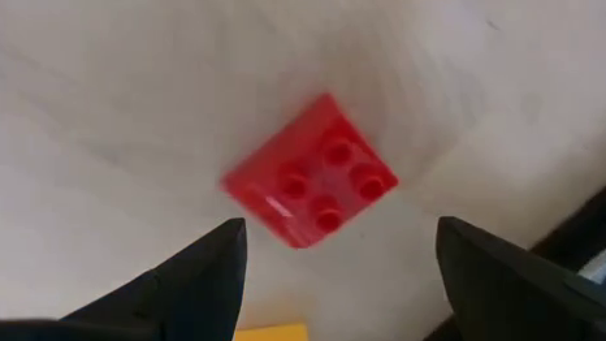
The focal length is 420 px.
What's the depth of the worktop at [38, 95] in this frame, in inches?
Looks like 4.8 inches.

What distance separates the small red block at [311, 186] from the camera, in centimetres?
Roughly 13.5 centimetres from the viewpoint.

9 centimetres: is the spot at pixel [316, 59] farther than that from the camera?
Yep

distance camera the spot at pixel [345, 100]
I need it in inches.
I'd say 5.4 inches.

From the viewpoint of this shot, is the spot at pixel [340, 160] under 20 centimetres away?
Yep

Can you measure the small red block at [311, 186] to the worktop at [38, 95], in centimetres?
Just about 8.7 centimetres.

